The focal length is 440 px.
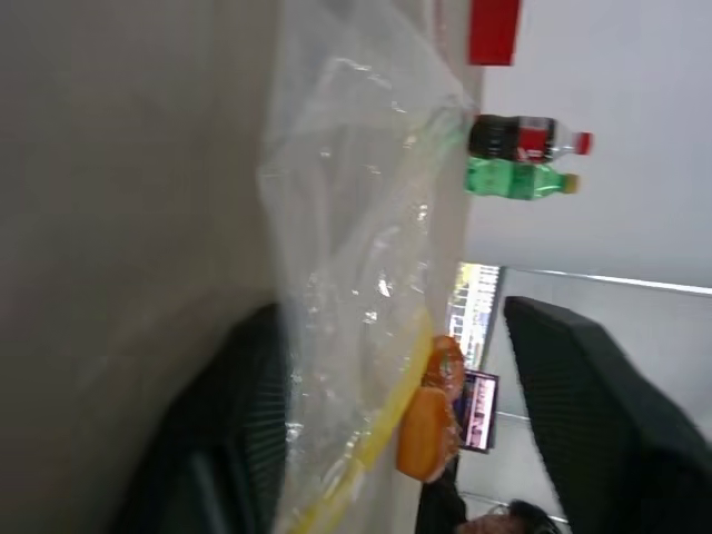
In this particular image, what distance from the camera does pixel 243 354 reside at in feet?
0.245

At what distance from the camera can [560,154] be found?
0.593 metres

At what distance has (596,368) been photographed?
0.217 feet

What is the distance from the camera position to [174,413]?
0.228ft

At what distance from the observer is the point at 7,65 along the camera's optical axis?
4.5 cm

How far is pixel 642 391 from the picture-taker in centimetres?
6.4

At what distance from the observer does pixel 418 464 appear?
35.1cm

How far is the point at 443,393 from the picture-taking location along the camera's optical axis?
36.9cm

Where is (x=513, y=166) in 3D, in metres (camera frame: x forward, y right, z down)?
(0.646, 0.232, -0.154)

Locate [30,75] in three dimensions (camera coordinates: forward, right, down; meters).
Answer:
(0.048, -0.036, -0.022)

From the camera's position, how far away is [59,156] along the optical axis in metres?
0.052

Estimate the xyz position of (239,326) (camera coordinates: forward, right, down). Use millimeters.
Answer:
(82, -22, 11)
